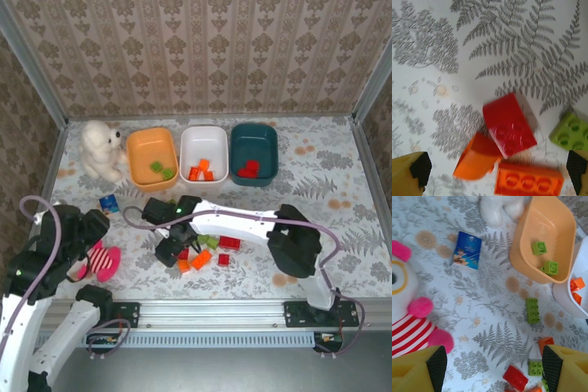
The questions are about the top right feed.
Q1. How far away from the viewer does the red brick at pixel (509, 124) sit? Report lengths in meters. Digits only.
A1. 0.133

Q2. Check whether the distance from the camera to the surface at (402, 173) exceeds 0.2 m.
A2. No

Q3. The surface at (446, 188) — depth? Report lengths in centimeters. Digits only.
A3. 18.0

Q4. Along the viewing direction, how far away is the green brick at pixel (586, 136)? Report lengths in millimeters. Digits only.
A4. 134

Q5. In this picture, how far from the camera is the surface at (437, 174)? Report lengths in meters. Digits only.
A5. 0.176

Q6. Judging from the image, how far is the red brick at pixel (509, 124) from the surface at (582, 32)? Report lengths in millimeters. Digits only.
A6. 96

